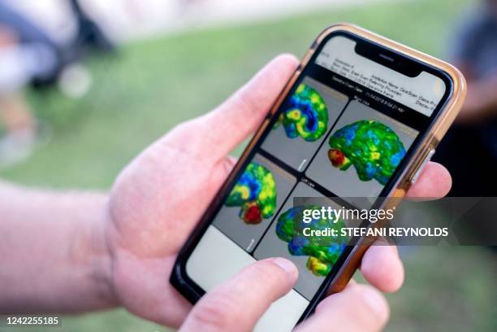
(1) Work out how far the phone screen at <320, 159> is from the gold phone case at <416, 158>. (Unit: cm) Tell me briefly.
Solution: Estimated: 4.8 centimetres.
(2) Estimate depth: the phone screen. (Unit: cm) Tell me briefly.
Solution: Depth: 34.3 centimetres.
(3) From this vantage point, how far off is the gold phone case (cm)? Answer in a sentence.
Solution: Its depth is about 31.9 centimetres.
